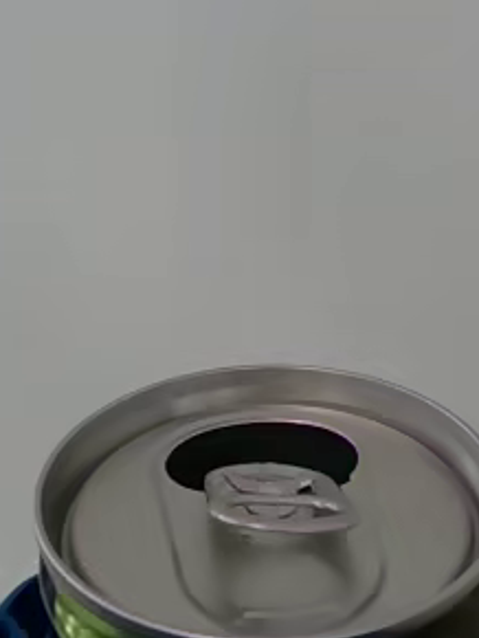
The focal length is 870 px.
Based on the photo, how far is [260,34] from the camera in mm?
245

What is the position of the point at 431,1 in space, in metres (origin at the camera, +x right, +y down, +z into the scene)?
(0.048, -0.080, 0.213)

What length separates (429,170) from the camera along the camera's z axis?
0.23 metres

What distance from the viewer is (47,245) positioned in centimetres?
34.3

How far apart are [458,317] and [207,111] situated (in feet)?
0.33

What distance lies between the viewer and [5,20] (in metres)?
0.30

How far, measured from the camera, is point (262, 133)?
260 mm

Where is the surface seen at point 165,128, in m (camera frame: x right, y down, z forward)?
(-0.024, -0.062, 0.282)

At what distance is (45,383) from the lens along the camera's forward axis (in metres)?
0.40

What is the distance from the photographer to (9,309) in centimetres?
38.2

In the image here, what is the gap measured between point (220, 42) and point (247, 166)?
0.04 m

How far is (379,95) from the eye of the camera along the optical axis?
232mm

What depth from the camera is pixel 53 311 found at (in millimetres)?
362

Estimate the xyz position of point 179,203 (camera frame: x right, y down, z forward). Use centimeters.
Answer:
(-2.0, -3.9, 29.2)

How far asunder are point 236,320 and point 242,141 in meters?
0.07

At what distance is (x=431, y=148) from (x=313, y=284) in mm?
63
